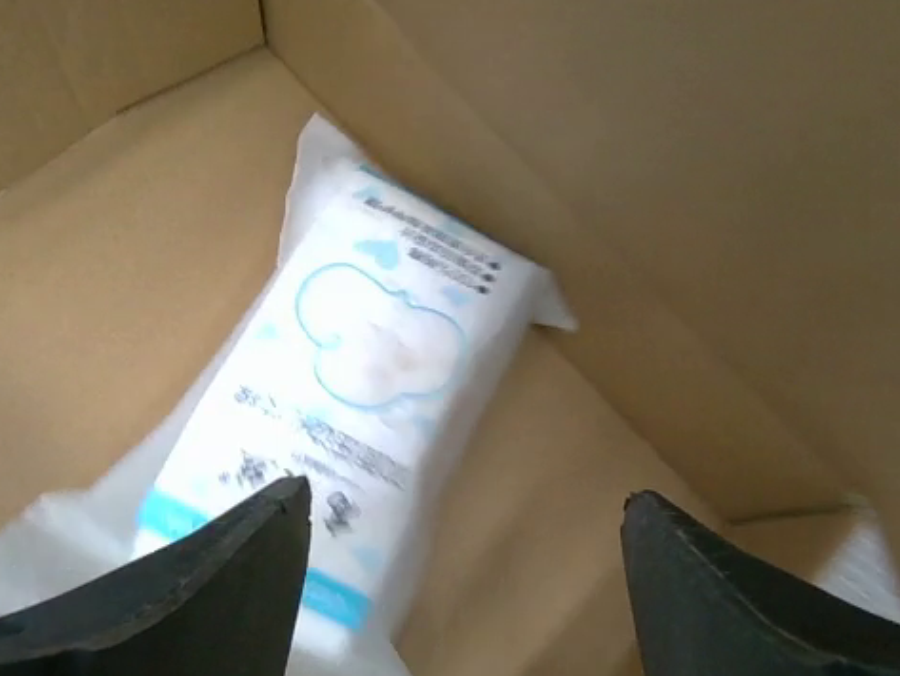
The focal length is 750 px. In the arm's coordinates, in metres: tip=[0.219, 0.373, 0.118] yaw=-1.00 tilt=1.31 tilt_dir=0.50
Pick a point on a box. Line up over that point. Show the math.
Box: at (792, 181)
Spot straight below the gripper: (413, 565)
Error right in the picture ≈ 0.059 m
Error up in the picture ≈ 0.060 m
Picture right, in the arm's axes = (cos(yaw), sin(yaw)) = (cos(-1.00), sin(-1.00)) = (0.540, -0.841)
Picture up, in the arm's axes = (-sin(yaw), cos(yaw)) = (0.841, 0.540)
Move = error right · picture right + error up · picture up = 0.059 · (0.540, -0.841) + 0.060 · (0.841, 0.540) = (0.082, -0.017) m
New position = tip + move = (0.219, 0.373) + (0.082, -0.017) = (0.301, 0.356) m
Length of the move = √(0.082² + (-0.017)²) = 0.084 m
Lined up already (within 0.02 m)? 0.084 ≥ 0.02, so no
